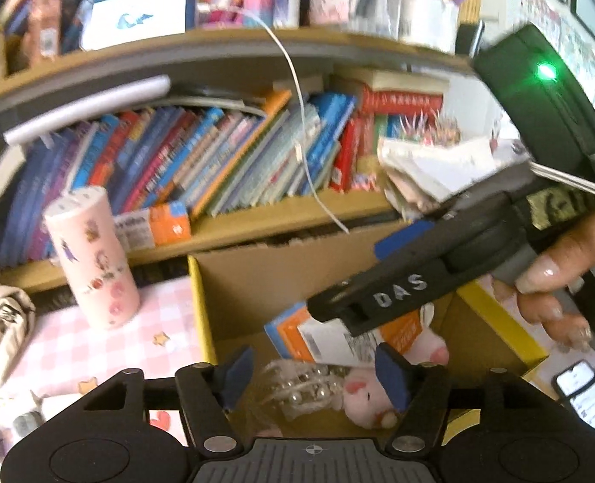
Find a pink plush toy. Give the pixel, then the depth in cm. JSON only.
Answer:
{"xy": [362, 399], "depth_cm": 23.8}

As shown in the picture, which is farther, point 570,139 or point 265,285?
point 265,285

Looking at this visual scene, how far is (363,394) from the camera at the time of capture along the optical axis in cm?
23.9

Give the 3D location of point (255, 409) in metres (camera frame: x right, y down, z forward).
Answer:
(-0.040, 0.151, 0.262)

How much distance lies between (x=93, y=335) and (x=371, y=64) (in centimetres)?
62.0

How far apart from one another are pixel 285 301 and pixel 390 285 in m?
0.238

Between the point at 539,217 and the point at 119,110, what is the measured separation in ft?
1.577

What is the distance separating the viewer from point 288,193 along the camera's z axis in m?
0.571

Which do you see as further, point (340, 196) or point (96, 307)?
point (340, 196)

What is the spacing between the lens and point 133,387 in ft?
0.255

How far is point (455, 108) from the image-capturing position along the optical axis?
59.7cm

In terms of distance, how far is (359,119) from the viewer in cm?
54.7

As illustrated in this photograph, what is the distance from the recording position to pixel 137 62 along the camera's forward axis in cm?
37.9

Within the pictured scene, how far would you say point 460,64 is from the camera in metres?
0.466

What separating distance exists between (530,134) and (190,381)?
138 mm

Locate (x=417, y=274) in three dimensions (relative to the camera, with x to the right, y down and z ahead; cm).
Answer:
(4.5, 1.2, 11.3)

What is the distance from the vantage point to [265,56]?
1.644ft

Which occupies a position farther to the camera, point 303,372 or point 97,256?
point 97,256
